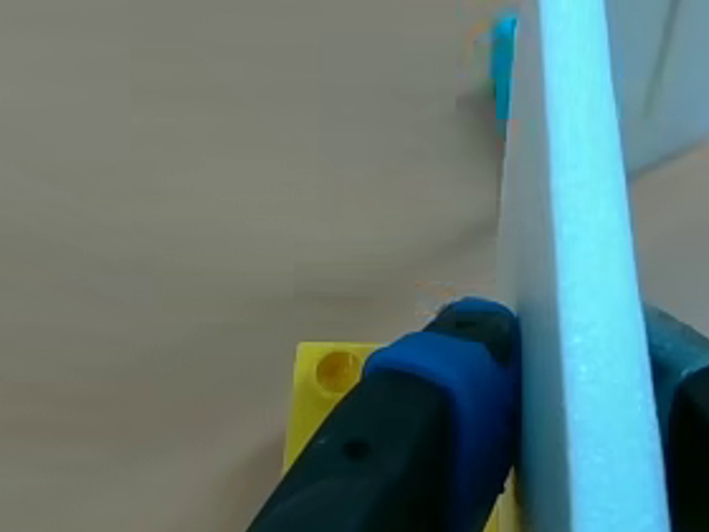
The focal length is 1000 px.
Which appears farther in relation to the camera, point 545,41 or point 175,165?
point 175,165

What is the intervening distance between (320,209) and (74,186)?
0.050 metres

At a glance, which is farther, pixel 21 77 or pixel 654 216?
pixel 21 77

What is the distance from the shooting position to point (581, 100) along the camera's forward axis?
98 mm

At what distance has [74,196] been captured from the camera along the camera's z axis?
20.6cm

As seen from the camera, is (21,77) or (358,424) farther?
(21,77)

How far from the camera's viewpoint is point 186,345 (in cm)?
18.6

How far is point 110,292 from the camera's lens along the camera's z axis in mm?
193

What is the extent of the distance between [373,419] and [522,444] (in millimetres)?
21

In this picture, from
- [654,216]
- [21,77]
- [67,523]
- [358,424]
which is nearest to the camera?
[358,424]

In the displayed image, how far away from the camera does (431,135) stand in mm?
212

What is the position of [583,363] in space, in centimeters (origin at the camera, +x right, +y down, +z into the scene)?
(1.9, 0.8, 8.0)

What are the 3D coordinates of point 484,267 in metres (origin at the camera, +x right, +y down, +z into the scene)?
(0.025, 0.000, 0.192)

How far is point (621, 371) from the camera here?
7.9 centimetres

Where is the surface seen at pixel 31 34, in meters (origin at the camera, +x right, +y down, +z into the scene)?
(-0.071, -0.052, 0.232)

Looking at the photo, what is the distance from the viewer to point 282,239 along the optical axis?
19.8cm

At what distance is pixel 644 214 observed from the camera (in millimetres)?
198

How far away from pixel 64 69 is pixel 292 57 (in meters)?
0.049

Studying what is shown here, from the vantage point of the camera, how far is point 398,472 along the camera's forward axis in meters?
0.086

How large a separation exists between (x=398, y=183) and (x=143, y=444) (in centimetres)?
7.2

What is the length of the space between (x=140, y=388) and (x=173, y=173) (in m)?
0.049

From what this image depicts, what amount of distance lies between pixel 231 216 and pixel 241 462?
0.053 meters

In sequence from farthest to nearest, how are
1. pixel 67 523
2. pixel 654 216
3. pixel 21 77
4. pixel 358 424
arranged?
pixel 21 77 > pixel 654 216 > pixel 67 523 > pixel 358 424
